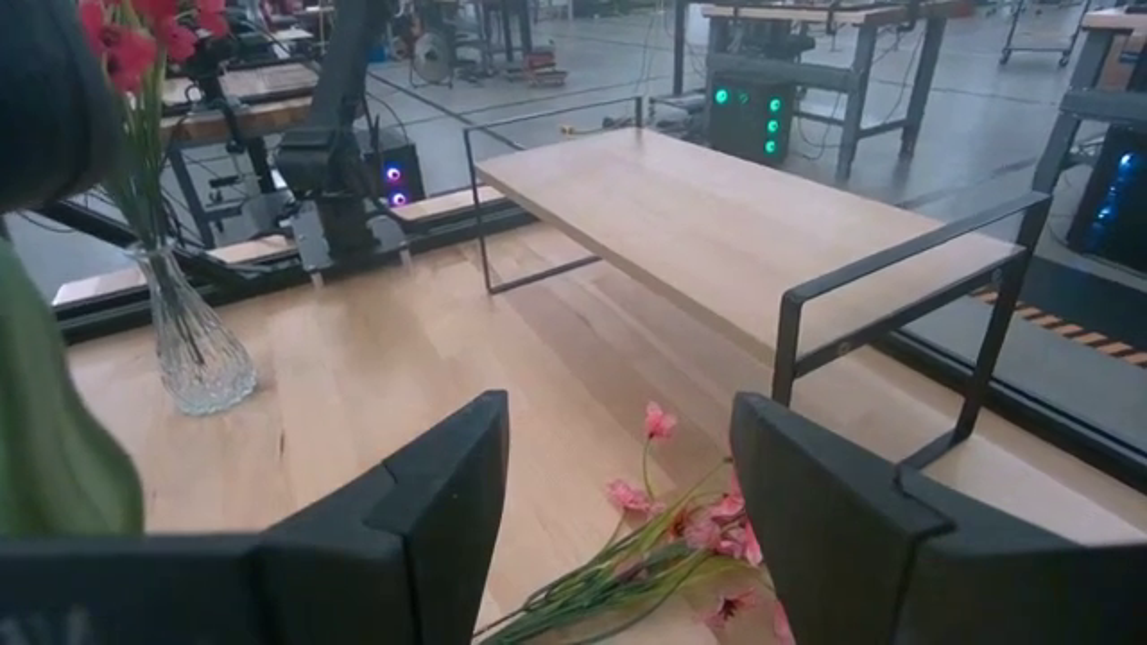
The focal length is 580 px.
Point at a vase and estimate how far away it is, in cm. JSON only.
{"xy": [205, 359], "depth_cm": 49.0}
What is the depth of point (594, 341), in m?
0.559
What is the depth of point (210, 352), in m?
0.493
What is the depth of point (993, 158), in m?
3.364
